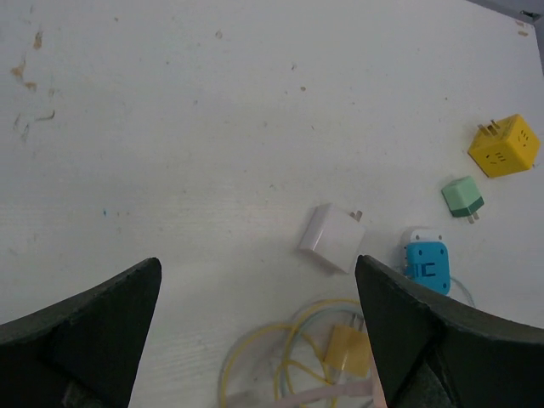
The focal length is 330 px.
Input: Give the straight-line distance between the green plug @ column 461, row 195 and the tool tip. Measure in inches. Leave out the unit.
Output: 15.1
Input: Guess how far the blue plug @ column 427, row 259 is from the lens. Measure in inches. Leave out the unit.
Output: 15.0
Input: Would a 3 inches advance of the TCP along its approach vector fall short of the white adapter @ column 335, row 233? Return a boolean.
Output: true
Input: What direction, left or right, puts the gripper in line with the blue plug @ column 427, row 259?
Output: right
